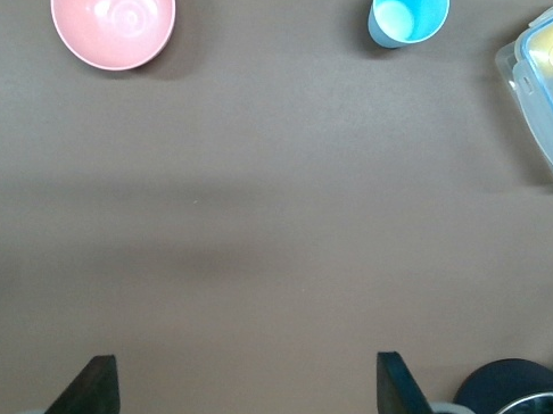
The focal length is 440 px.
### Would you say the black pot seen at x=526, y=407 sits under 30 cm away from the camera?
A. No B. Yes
A. No

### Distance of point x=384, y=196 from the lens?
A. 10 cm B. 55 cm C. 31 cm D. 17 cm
B. 55 cm

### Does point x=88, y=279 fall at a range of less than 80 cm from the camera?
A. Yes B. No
A. Yes

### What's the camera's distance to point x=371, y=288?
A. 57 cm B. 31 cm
A. 57 cm

